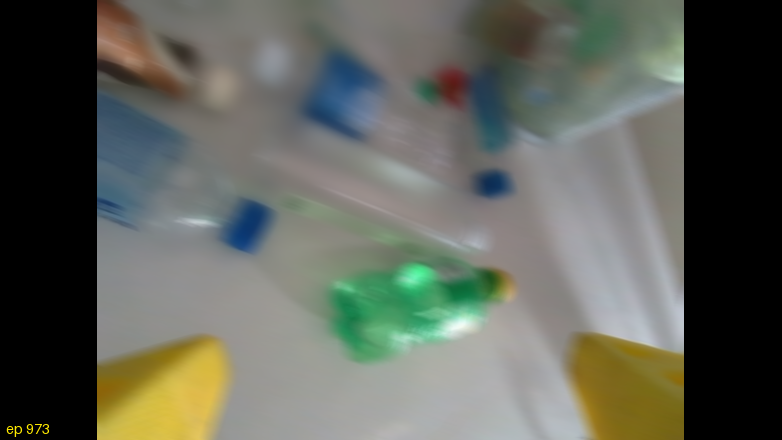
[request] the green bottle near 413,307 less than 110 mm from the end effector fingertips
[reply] nope
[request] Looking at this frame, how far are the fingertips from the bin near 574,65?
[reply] 355 mm
